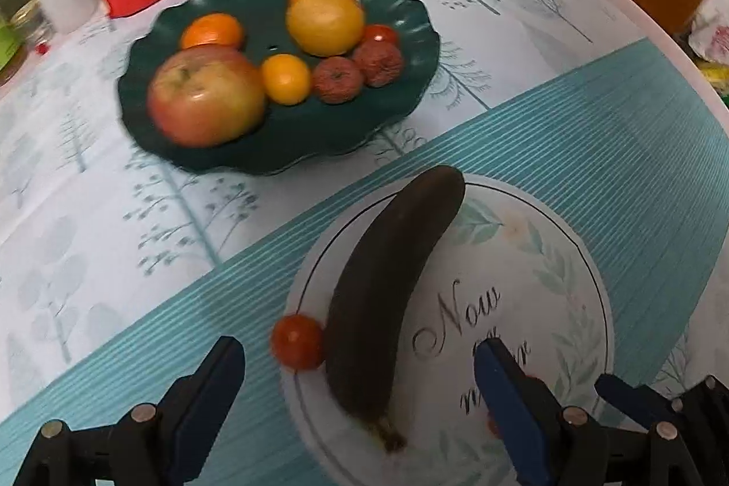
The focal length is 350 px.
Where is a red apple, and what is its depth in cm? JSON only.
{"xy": [205, 97], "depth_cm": 16.0}
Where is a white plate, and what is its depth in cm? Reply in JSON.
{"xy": [508, 271], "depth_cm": 19.4}
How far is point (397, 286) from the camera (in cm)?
16.2
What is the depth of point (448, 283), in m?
0.191
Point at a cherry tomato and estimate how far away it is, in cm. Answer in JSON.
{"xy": [297, 333], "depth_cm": 15.8}
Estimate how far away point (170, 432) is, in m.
0.067
